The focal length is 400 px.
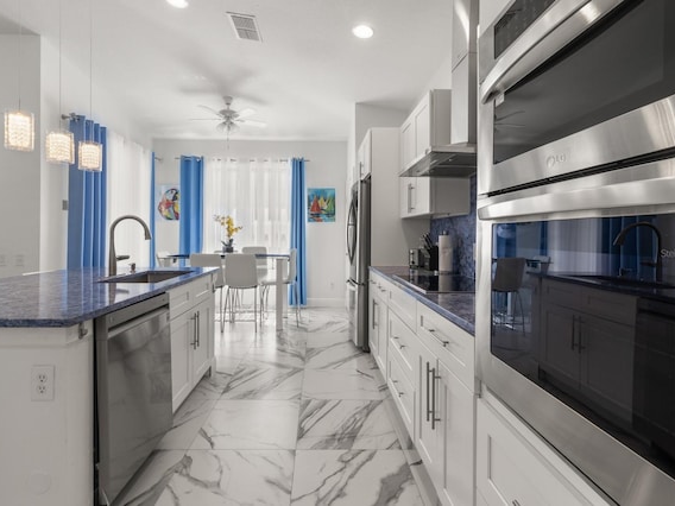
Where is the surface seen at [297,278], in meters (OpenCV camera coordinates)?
(-0.66, 0.42, 6.59)

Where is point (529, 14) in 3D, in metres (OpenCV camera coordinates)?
(0.41, -0.52, 0.88)

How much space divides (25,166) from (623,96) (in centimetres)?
454

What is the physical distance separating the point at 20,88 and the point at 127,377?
3.50 metres

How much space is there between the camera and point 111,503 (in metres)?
1.50

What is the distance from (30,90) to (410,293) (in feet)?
12.9

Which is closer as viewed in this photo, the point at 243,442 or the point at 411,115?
the point at 243,442

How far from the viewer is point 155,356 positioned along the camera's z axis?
6.27 feet

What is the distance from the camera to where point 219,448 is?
7.06 feet

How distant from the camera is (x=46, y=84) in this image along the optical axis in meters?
3.74

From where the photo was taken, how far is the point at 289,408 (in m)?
2.69

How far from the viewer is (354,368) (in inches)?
138

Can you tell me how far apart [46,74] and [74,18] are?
0.66 meters

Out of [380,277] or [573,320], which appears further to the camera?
[380,277]

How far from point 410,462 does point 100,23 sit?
4.24m

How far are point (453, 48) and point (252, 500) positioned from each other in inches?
99.4

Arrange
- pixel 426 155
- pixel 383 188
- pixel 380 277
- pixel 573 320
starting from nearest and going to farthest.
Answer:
pixel 573 320
pixel 426 155
pixel 380 277
pixel 383 188

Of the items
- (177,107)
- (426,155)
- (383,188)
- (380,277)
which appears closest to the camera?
(426,155)

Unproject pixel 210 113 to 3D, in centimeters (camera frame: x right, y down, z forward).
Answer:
(-177, -194, 553)

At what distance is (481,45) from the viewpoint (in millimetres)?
1137

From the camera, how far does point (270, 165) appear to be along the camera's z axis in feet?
22.1

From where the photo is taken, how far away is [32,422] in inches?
51.2

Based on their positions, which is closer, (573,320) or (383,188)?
(573,320)
